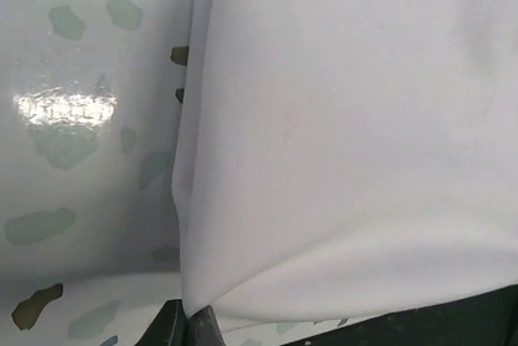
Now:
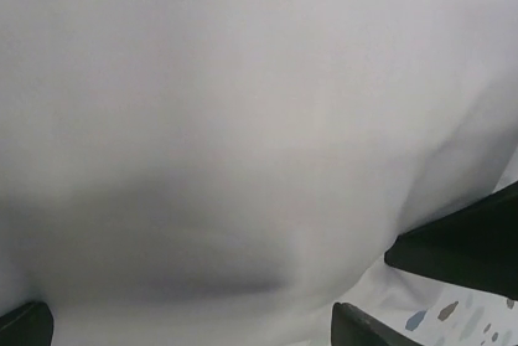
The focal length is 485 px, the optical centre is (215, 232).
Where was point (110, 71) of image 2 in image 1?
out of view
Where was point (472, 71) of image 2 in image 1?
out of view
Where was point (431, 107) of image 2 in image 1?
out of view
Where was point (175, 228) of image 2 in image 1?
out of view
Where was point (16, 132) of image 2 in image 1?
out of view
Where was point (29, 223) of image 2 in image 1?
out of view
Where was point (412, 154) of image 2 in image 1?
out of view
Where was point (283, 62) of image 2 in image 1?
out of view
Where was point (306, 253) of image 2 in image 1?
out of view
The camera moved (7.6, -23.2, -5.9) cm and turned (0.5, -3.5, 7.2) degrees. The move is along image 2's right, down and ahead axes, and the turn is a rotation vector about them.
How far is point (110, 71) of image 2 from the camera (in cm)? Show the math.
In image 1: out of view, so can't triangulate
Depth: about 12.5 cm
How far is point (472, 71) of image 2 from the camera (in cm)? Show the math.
In image 1: out of view, so can't triangulate
Depth: about 20.5 cm
